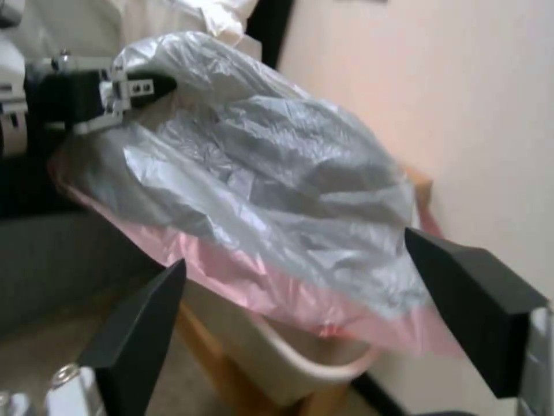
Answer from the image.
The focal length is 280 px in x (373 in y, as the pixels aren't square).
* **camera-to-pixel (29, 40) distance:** 0.38 meters
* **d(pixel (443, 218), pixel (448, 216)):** 0.01 meters
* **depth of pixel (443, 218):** 0.59 meters
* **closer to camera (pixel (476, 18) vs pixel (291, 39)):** pixel (476, 18)
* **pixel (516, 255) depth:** 0.52 meters
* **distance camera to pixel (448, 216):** 0.59 meters
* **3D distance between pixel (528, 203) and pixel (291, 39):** 0.63 meters
